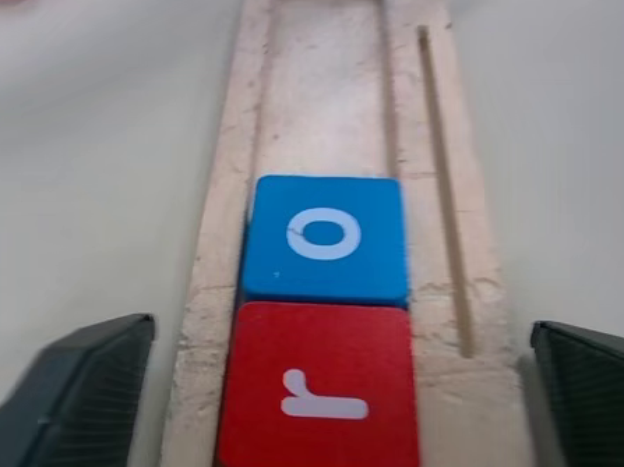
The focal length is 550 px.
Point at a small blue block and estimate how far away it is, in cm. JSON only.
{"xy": [325, 236], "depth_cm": 10.3}
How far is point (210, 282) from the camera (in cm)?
10.6
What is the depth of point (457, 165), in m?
0.122
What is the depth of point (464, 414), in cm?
8.9
